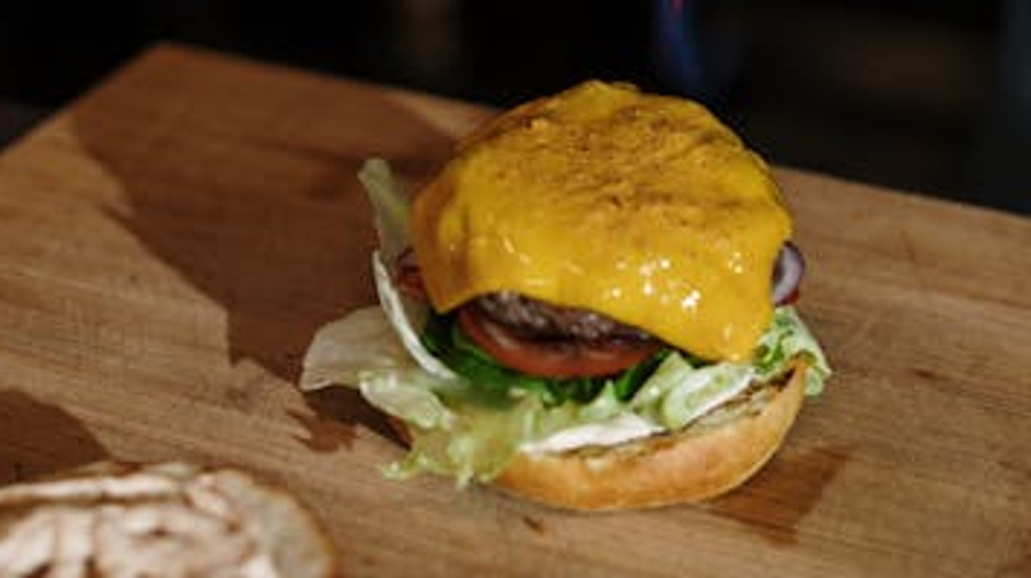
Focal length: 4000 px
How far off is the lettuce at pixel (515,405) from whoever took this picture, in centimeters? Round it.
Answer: 98 centimeters
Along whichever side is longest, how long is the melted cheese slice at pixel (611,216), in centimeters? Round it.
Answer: 9 centimeters
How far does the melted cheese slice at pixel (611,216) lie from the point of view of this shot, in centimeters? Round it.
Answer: 97 centimeters
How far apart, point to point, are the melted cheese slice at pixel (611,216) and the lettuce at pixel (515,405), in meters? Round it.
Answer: 0.05 meters
